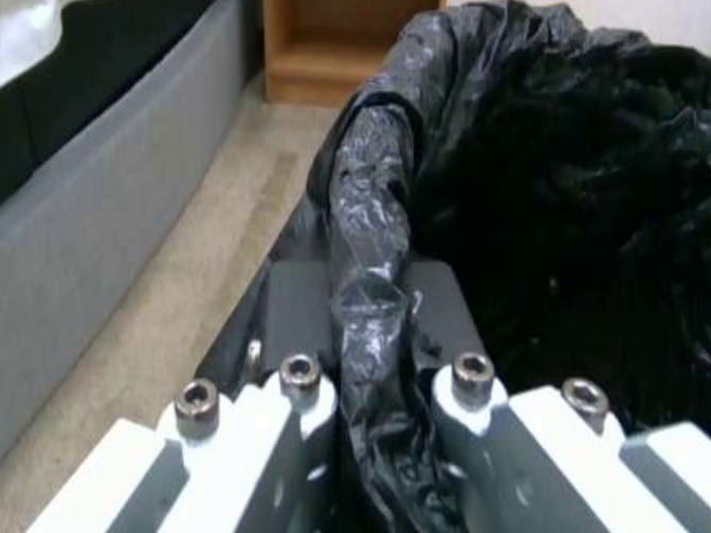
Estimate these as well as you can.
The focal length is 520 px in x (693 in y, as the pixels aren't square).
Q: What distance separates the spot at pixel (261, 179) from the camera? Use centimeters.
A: 98
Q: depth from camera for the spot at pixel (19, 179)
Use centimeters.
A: 53
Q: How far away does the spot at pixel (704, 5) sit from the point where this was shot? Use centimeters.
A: 135
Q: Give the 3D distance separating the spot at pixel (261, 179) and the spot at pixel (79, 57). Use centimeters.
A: 41
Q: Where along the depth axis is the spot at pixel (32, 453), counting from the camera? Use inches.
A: 21
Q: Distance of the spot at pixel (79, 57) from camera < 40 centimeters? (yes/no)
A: no
